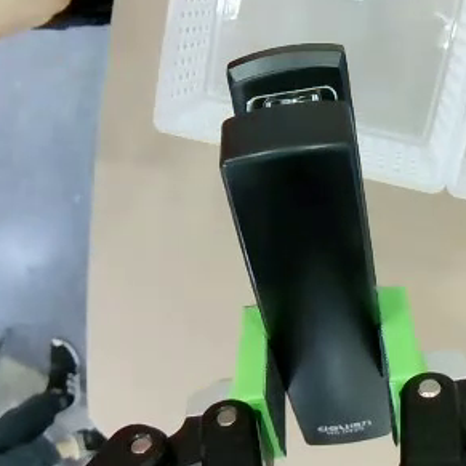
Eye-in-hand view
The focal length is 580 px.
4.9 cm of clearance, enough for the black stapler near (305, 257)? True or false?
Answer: true
